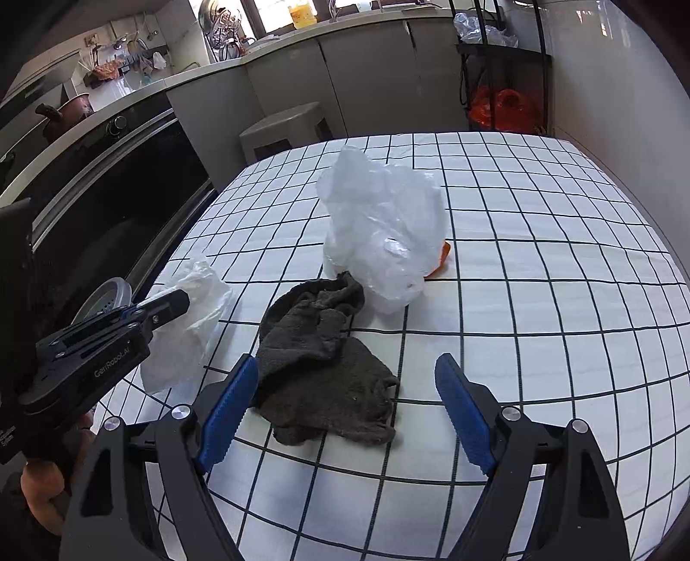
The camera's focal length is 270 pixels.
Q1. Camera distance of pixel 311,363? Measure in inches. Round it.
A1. Around 6in.

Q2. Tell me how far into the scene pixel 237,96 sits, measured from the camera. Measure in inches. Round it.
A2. Looks like 31in.

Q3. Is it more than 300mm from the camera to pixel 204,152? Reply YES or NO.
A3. YES

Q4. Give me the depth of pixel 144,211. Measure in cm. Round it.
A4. About 53cm from the camera.

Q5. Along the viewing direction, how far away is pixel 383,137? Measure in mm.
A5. Pixel 383,137 sits about 398mm away.

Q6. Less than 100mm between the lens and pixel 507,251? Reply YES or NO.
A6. NO

